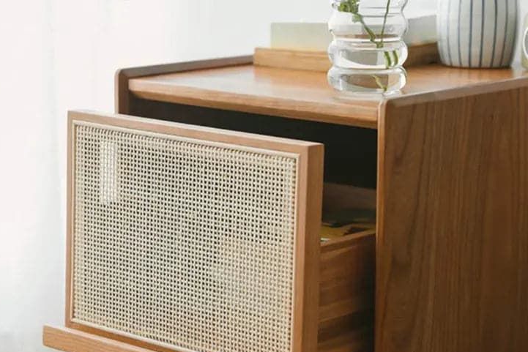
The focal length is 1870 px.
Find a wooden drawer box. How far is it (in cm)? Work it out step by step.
Pixel: (213, 253)
Edges: (70, 165), (371, 347)
Size in the image = √((371 - 70)² + (347 - 165)²) = 352 px
True size ≈ 36.5 cm
Distance from the camera = focal length × true size / size in the image = 1870 × 36.5 / 352 = 193.9 cm
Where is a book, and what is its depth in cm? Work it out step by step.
Pixel: (323, 34)
Edges: (272, 37), (436, 28)
Size in the image = √((436 - 272)² + (37 - 28)²) = 164 px
True size ≈ 19.5 cm
Distance from the camera = focal length × true size / size in the image = 1870 × 19.5 / 164 = 222.3 cm
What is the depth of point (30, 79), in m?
2.759
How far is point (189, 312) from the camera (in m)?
1.968
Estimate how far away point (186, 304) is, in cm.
196.9
